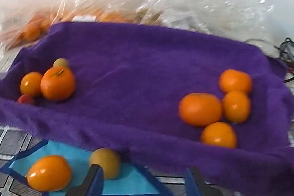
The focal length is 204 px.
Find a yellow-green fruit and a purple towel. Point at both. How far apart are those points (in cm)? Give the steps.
Yellow-green fruit: pixel (107, 161), depth ≈ 16.1 cm
Purple towel: pixel (140, 58), depth ≈ 28.7 cm
Offset across the image ≈ 12.3 cm
Depth offset = 28.7 - 16.1 = 12.6 cm
Distance = √(offset across the image² + depth offset²) = √(12.3² + 12.6²) = 17.6 cm
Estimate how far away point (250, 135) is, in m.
0.195
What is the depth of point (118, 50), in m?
0.302
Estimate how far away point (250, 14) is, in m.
0.317
